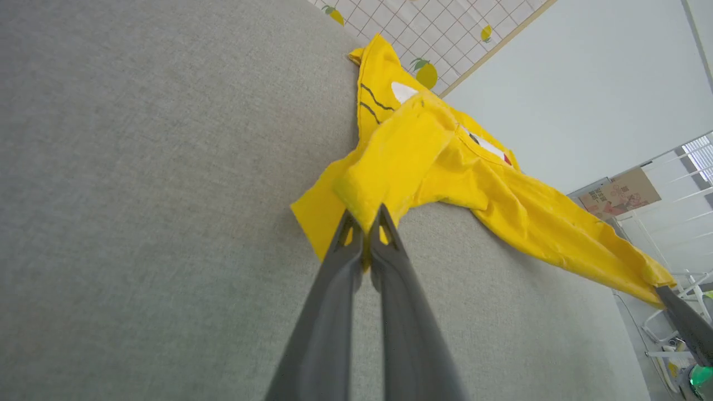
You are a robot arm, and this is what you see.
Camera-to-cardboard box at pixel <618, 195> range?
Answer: Somewhere near 225.0 centimetres.
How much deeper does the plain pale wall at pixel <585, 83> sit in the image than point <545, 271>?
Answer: The plain pale wall at pixel <585, 83> is farther by 67.7 centimetres.
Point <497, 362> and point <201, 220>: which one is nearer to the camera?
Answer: Should be point <201, 220>.
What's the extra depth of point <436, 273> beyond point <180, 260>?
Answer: Point <436, 273> is 9.1 centimetres farther back.
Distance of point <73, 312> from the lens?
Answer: Looks like 10.3 centimetres.
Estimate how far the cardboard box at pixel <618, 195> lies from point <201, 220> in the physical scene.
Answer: About 314.8 centimetres.
